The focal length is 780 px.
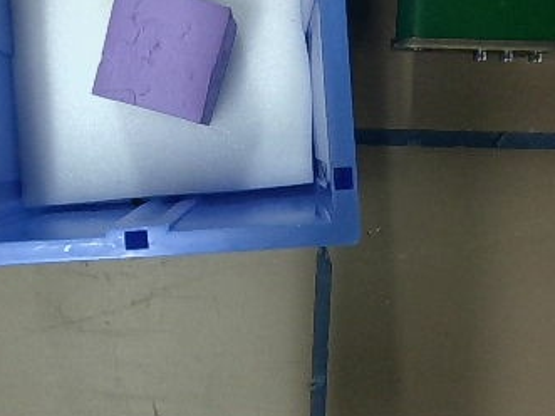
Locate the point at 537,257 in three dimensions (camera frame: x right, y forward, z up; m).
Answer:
(0.163, 0.496, -0.031)

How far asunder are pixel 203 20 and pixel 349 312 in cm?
21.2

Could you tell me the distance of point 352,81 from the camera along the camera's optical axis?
485 mm

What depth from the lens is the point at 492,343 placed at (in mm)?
502

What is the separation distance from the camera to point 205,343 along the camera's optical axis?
50.2cm

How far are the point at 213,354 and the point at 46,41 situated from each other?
22.1cm

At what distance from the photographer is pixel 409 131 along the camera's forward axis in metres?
0.488

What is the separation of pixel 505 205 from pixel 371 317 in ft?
0.360

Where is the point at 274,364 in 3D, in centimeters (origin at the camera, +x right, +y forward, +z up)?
(-0.2, 50.4, -10.2)

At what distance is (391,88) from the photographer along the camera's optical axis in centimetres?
48.5

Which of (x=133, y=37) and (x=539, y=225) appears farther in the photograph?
(x=539, y=225)

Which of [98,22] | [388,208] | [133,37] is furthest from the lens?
[388,208]

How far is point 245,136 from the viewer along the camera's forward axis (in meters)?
0.449

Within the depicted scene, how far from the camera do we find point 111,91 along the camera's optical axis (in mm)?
394

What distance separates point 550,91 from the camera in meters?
0.485

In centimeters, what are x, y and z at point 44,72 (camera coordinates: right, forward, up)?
(-13.6, 44.6, 7.9)

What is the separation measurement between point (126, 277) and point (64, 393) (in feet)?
0.292

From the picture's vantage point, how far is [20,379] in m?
0.505

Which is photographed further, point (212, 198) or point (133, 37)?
point (212, 198)

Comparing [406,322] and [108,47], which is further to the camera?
[406,322]

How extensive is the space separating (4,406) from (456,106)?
1.155ft

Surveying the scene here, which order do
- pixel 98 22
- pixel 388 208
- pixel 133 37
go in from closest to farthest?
pixel 133 37
pixel 98 22
pixel 388 208

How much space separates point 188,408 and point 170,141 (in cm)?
18.0
